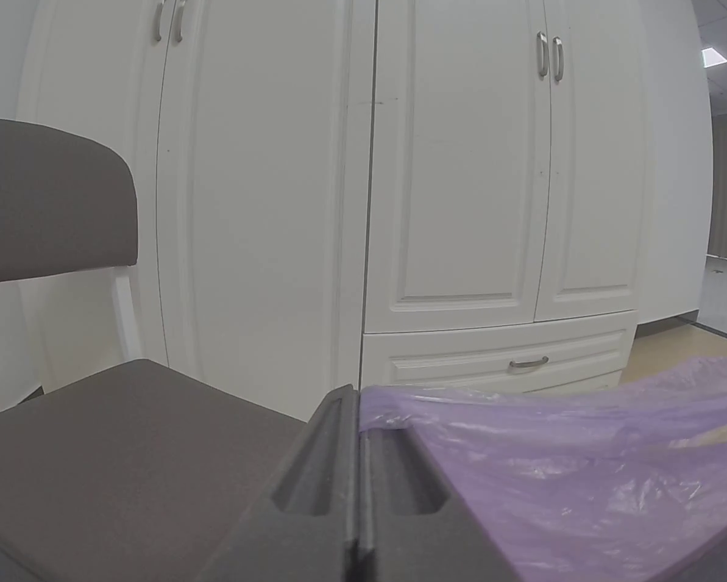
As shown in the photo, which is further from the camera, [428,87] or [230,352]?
[230,352]

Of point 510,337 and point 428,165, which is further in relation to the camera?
point 510,337

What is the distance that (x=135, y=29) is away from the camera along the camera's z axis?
0.386 m

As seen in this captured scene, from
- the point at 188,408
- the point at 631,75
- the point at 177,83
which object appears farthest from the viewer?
the point at 631,75

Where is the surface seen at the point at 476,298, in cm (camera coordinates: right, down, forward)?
(23.8, 1.9, 65.0)

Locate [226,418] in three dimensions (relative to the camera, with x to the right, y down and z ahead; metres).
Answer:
(-0.167, 0.162, 0.368)

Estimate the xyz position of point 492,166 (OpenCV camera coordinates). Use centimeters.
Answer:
(26.1, -24.0, 57.0)

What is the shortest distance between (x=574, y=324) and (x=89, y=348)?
1.130m

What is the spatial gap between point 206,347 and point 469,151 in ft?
2.133

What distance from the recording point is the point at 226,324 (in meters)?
0.591

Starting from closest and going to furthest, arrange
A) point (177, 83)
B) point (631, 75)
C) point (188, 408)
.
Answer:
point (188, 408) < point (177, 83) < point (631, 75)

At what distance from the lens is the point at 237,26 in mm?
422

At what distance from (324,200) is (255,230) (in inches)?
5.38

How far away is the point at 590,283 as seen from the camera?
692 millimetres

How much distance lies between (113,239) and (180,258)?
145mm

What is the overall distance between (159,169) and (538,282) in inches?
32.14

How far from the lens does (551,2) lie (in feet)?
1.546

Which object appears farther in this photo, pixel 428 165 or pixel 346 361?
pixel 346 361

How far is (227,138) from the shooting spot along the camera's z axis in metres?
0.487

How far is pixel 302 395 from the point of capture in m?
0.659

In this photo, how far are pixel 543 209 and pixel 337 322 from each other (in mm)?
498

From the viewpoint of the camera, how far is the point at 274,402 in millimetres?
656

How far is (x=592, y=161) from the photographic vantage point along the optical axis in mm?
599
